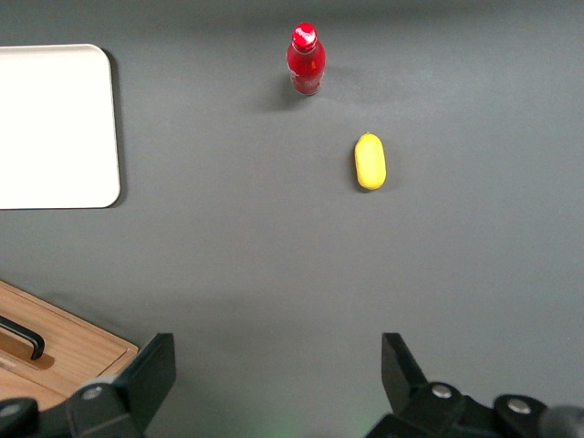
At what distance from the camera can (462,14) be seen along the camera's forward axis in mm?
547

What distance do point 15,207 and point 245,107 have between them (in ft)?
1.43

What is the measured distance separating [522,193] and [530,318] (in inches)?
8.61

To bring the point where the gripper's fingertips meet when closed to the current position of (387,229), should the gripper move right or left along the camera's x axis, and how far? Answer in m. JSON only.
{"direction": "right", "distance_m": 0.163}

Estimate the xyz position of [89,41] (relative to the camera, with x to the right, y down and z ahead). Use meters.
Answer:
(-0.337, -0.292, 0.569)

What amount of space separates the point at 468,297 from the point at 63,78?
77.6cm

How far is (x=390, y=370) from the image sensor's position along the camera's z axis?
0.12 m

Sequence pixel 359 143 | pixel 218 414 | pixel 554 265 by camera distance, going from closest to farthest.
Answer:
pixel 359 143, pixel 554 265, pixel 218 414

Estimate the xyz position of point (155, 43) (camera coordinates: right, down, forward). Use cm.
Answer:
(-22.8, -28.6, 56.6)

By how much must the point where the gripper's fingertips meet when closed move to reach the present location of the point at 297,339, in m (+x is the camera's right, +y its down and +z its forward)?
(0.011, 0.160, 0.466)

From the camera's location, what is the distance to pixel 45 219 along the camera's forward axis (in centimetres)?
60.8

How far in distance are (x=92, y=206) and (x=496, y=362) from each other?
75.7 centimetres

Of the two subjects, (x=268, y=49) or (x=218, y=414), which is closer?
(x=268, y=49)

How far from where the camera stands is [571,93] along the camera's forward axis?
0.56 metres

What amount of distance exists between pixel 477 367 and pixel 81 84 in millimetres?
834

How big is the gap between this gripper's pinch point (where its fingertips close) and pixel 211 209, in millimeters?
467

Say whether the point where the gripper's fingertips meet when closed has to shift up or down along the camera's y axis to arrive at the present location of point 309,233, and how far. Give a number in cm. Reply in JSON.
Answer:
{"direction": "up", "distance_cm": 3.0}

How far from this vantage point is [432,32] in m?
0.55

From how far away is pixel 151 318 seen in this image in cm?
62.4

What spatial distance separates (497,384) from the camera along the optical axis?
24.39 inches

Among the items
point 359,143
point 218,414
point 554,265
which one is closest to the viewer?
point 359,143

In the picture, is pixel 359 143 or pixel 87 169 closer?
pixel 359 143

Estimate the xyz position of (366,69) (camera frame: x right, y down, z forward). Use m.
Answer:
(0.113, -0.240, 0.561)

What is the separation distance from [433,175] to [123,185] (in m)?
0.52

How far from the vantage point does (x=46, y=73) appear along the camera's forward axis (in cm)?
57.7

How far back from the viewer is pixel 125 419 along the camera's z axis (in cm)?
8.2

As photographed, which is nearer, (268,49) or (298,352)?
(268,49)
